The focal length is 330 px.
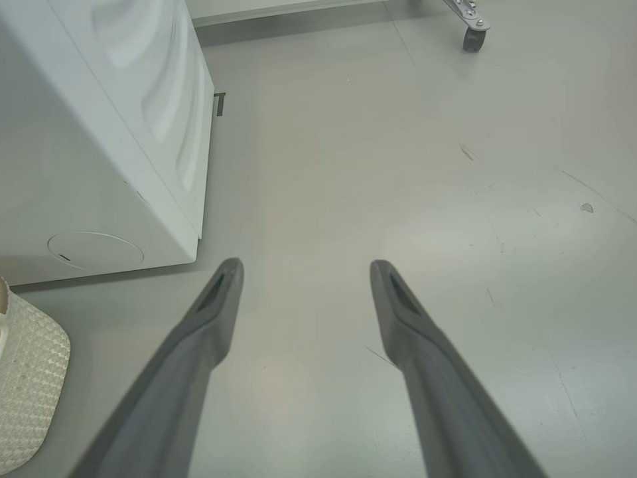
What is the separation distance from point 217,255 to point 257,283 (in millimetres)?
75

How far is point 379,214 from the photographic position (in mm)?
471

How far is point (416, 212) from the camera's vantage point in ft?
1.545

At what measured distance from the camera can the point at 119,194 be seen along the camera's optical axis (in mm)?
285

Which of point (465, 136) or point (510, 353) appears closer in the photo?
point (510, 353)

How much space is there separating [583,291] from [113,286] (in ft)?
1.938

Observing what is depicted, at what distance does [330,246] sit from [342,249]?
0.055 feet

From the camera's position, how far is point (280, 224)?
469 mm

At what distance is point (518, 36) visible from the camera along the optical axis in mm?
705

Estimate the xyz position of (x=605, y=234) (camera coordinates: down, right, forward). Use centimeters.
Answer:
(-0.6, 37.0, 44.0)

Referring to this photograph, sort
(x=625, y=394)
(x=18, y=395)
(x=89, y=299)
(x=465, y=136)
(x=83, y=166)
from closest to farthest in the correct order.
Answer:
(x=83, y=166) → (x=18, y=395) → (x=625, y=394) → (x=89, y=299) → (x=465, y=136)

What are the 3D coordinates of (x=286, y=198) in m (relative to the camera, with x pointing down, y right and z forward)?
(-0.063, -0.049, 0.495)

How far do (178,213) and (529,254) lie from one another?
43.7cm

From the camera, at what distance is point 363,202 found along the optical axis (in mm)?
485

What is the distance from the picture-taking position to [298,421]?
1.096 feet

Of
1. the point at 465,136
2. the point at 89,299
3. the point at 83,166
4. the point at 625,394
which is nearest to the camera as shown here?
the point at 83,166

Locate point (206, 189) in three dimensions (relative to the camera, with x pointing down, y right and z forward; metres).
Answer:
(-0.080, -0.180, 0.512)

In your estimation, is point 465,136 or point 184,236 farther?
point 465,136

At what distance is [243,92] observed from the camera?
648mm

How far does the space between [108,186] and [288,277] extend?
0.231 meters

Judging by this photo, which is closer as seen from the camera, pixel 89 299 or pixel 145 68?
pixel 145 68

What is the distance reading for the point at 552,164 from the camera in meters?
0.506

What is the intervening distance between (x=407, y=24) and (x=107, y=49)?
71.7 centimetres
